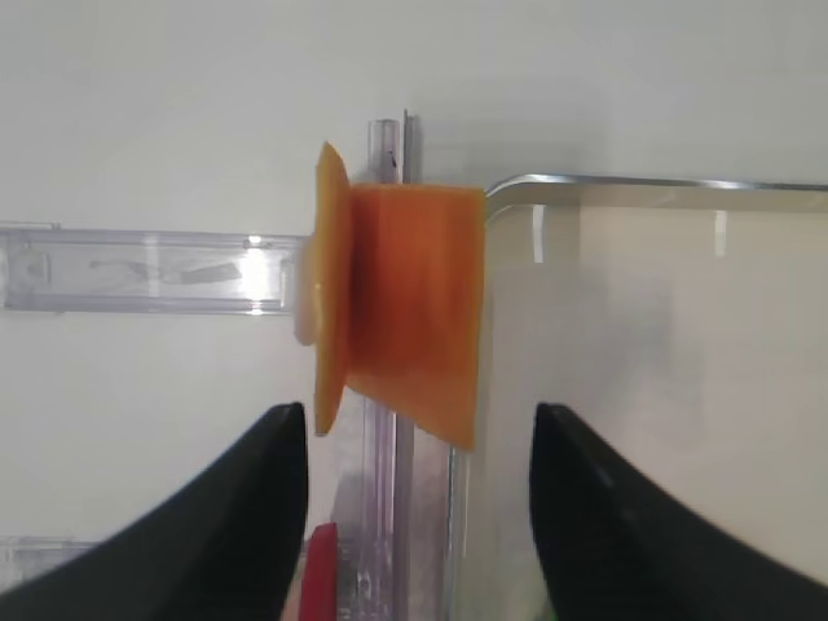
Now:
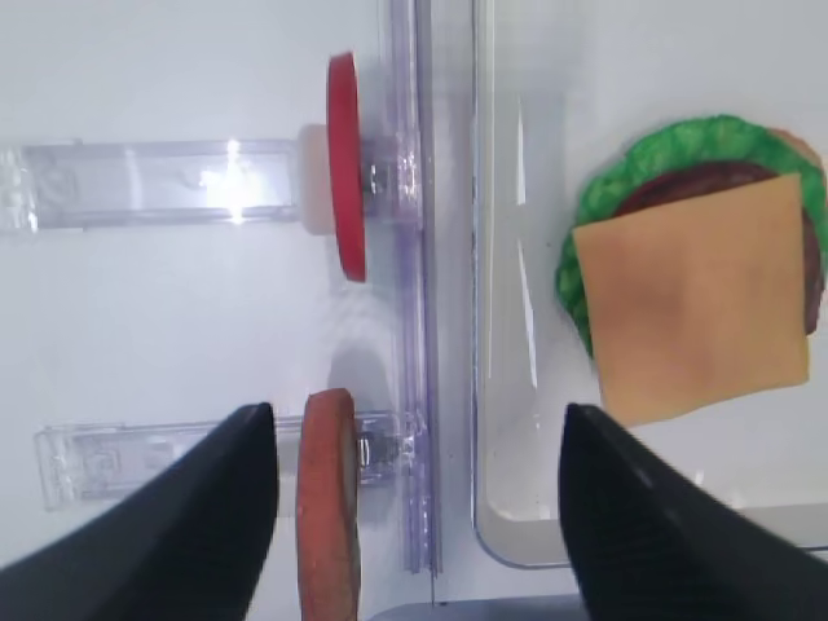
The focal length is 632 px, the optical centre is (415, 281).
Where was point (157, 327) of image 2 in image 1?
out of view
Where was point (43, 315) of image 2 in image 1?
out of view
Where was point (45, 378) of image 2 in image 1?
out of view
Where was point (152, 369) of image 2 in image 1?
out of view
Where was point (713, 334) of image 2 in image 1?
out of view
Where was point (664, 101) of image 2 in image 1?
hidden
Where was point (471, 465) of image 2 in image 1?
out of view
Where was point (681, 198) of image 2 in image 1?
out of view
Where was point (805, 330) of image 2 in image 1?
out of view
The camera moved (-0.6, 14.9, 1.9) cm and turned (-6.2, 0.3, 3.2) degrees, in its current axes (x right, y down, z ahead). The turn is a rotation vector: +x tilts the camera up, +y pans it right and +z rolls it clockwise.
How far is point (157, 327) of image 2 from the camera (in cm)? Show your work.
Same point in image 1: out of view, so can't triangulate
Depth by eye ≈ 28.7 cm
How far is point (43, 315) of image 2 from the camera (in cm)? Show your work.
Same point in image 1: out of view, so can't triangulate
Depth by eye ≈ 28.3 cm
